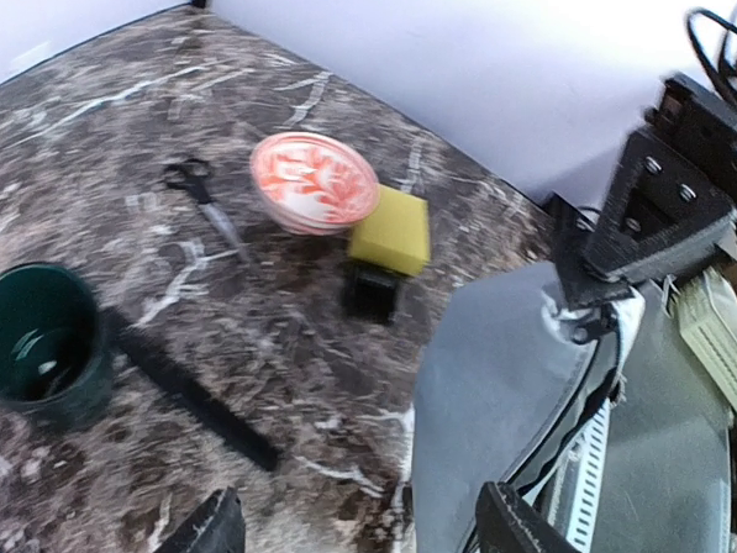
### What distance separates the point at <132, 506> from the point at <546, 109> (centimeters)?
69.1 centimeters

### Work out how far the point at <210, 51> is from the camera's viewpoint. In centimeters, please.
51.6 centimeters

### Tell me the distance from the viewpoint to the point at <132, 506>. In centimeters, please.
21.6 centimeters

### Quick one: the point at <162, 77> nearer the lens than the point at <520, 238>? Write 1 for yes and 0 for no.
1

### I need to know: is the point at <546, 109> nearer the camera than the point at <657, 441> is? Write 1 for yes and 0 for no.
0

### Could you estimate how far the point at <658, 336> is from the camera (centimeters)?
56.9 centimeters

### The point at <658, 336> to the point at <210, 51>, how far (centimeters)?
80.7 centimeters

